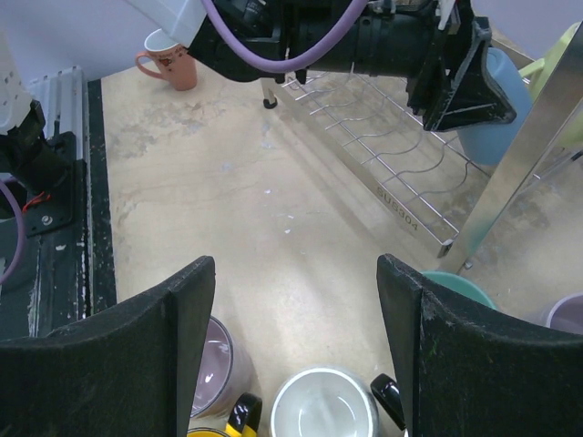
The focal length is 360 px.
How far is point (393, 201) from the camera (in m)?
0.385
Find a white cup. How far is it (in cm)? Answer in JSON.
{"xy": [324, 402], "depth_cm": 34.4}
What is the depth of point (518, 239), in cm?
41.6
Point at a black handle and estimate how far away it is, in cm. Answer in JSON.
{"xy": [385, 389], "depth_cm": 26.7}
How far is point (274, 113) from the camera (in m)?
0.581
